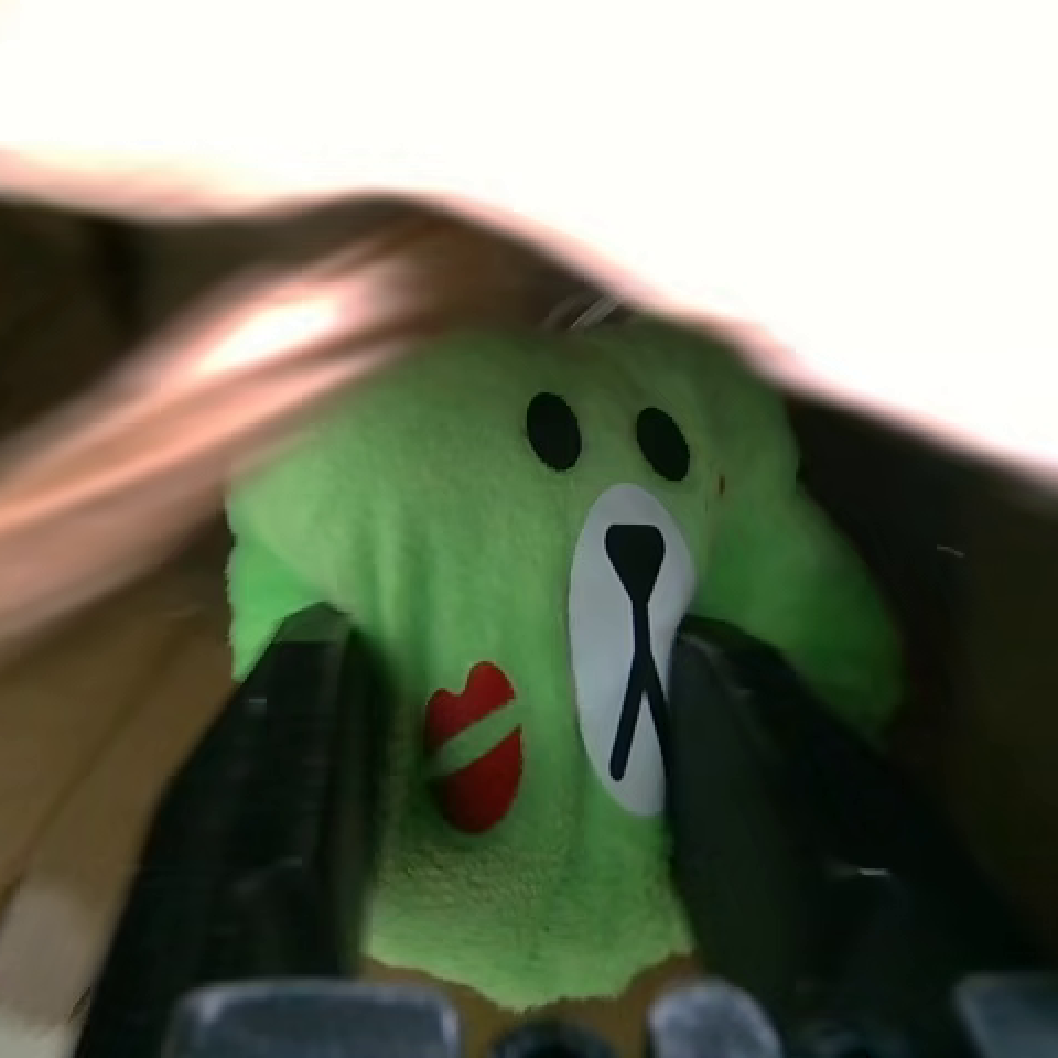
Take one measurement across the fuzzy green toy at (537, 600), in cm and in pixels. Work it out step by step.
True span ≈ 6.0 cm
Edge pixels: (417, 356), (665, 858)
Span in the image = √((665 − 417)² + (858 − 356)²) = 560 px
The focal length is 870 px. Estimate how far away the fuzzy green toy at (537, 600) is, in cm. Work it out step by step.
Depth = focal length × true span ÷ span in the image = 870 × 6.0 ÷ 560 = 9.3 cm
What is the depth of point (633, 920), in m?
0.094
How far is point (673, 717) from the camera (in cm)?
9.3
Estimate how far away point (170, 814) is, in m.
0.065
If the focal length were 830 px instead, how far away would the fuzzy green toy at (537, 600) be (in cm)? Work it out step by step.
Depth = focal length × true span ÷ span in the image = 830 × 6.0 ÷ 560 = 8.9 cm
